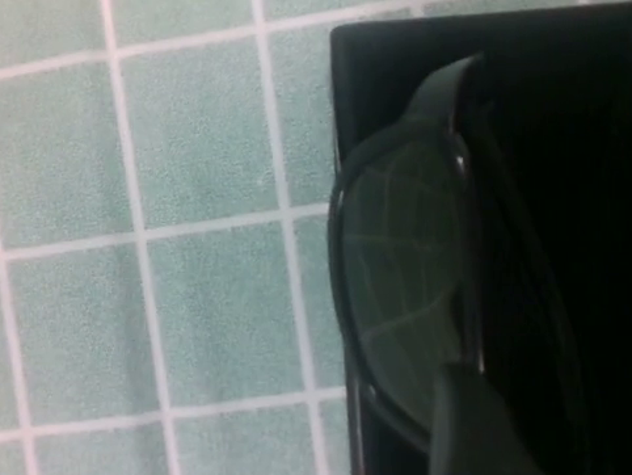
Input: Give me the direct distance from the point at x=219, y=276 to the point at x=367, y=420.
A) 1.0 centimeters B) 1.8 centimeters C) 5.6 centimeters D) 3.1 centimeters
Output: C) 5.6 centimeters
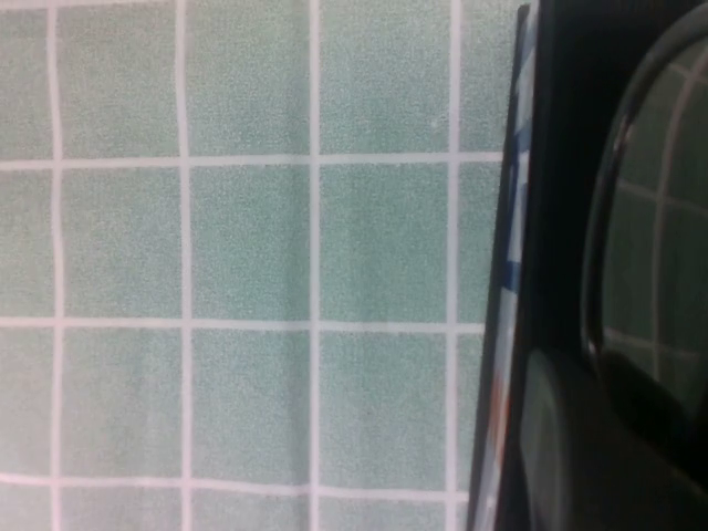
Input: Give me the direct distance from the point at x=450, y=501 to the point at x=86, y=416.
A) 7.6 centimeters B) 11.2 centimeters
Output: B) 11.2 centimeters
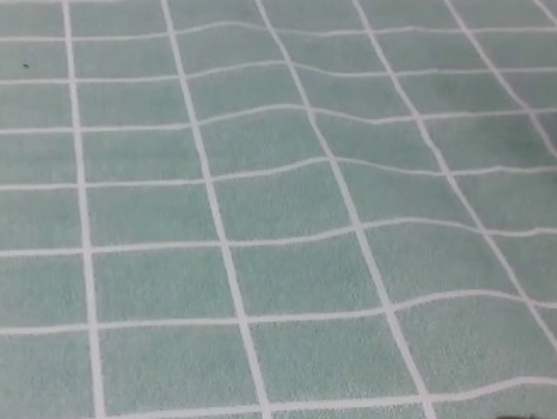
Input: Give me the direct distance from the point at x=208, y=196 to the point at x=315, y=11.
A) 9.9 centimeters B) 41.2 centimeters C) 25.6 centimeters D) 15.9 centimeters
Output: D) 15.9 centimeters
